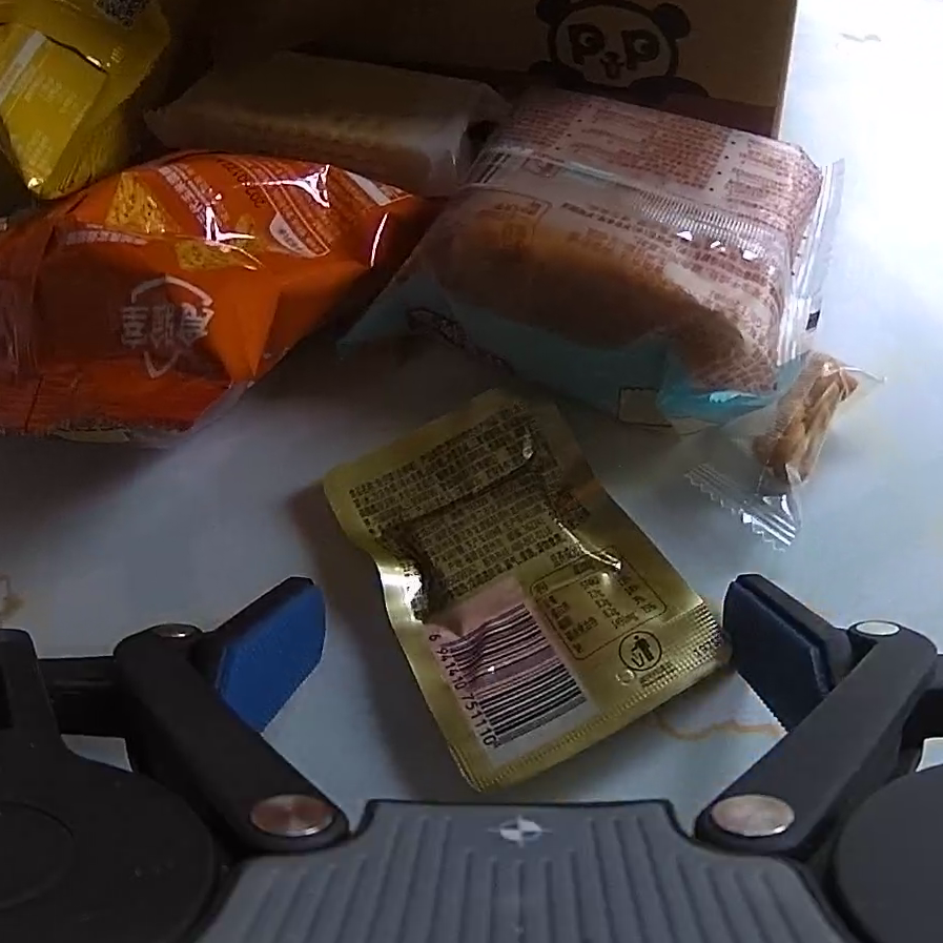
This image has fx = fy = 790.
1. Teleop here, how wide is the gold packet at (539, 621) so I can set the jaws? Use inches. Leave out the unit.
2.1
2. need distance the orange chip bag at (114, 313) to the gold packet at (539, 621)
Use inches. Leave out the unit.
4.2
